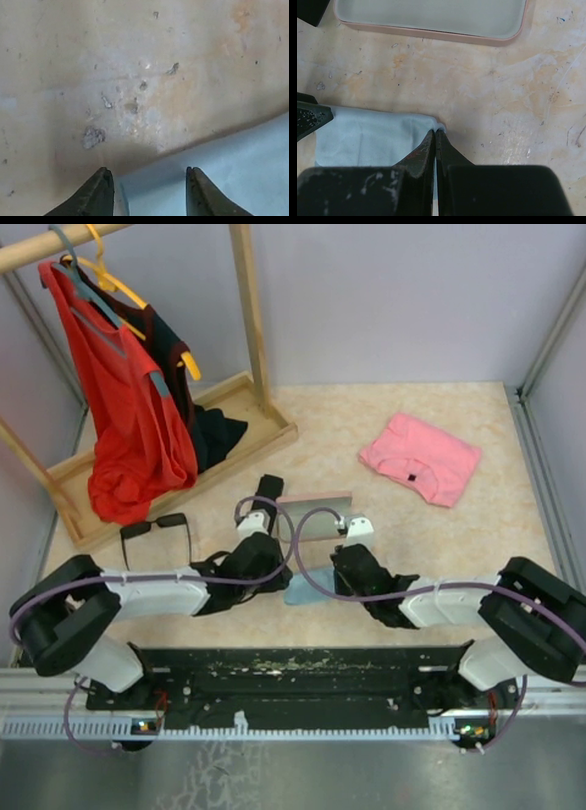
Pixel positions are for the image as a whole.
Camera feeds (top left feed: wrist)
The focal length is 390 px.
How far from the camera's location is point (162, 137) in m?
0.160

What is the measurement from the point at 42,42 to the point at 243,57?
0.086 m

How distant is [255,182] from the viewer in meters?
0.175

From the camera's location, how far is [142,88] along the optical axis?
15.4 cm

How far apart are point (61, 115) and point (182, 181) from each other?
0.183 feet

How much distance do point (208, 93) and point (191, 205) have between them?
2.08 inches

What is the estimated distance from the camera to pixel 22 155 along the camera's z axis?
139 mm

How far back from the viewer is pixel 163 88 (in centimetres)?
15.8

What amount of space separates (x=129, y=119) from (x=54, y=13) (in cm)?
4.9

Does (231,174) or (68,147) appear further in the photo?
(231,174)

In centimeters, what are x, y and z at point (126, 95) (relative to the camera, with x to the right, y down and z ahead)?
(-0.7, -0.5, 15.2)

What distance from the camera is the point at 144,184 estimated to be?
15.3 centimetres

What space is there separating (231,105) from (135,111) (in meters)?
0.046

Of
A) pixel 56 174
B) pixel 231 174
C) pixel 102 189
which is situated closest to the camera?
pixel 102 189

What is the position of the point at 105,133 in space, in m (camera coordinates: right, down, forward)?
(-0.015, 0.010, 0.150)

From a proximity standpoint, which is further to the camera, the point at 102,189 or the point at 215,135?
the point at 215,135

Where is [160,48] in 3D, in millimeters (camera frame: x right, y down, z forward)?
(7, -24, 156)

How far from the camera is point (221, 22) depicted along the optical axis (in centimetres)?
16.5

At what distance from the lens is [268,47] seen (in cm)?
17.5

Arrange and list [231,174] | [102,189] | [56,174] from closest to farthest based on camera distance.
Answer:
1. [102,189]
2. [56,174]
3. [231,174]

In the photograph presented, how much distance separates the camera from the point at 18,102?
0.137 meters

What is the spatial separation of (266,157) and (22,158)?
0.351ft

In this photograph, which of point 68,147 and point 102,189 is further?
point 68,147
